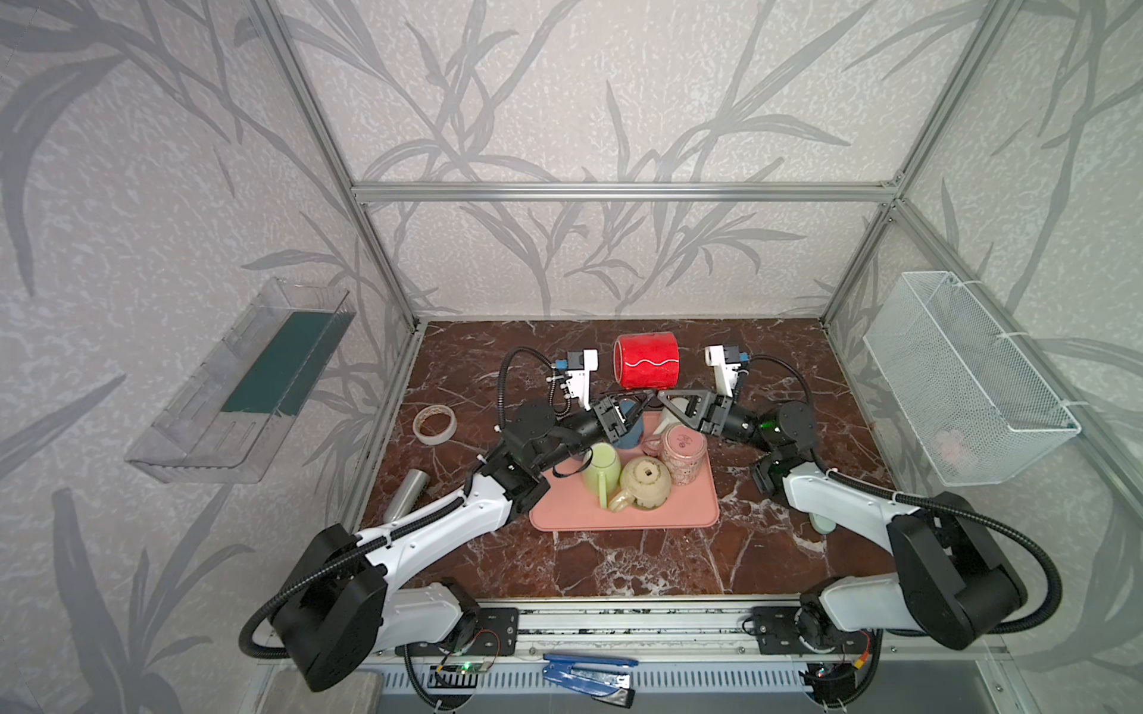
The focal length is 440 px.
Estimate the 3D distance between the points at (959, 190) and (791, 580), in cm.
80.4
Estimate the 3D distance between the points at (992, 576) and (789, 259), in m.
0.858
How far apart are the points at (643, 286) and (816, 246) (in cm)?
44.9
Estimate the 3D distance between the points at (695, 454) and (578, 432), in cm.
30.9
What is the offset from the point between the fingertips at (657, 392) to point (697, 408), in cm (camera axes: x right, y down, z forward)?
6.0, 2.3, -1.7
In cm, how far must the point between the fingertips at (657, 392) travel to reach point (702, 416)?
7.8
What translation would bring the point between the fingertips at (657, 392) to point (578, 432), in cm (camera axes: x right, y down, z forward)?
-12.2, 5.2, -6.1
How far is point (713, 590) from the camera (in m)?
0.799
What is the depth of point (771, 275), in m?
1.185
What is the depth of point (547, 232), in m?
1.077
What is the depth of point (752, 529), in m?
0.871
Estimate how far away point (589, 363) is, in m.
0.653
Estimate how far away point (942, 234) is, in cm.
87.8
